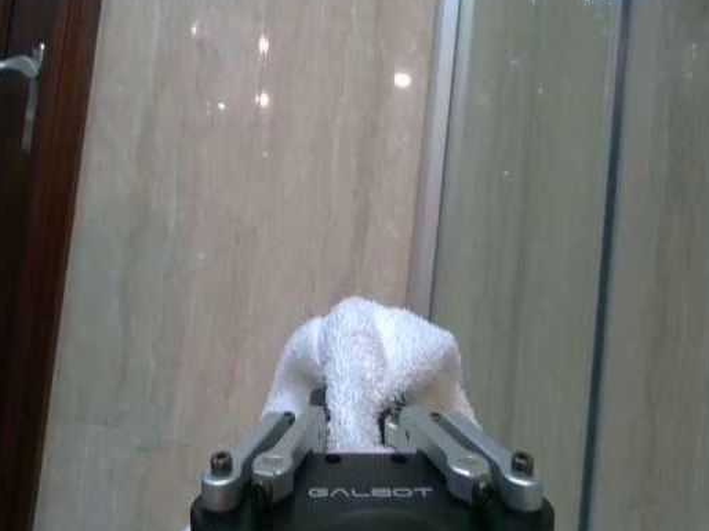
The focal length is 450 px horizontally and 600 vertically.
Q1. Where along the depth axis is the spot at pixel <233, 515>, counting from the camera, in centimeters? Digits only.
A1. 11.5

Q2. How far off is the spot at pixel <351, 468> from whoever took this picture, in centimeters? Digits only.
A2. 13.5

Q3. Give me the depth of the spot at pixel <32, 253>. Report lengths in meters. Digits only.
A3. 0.691

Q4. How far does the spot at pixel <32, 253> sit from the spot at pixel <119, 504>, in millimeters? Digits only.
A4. 341

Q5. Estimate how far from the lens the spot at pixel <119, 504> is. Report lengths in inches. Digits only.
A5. 28.4

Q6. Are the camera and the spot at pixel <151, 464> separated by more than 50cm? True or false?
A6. True.

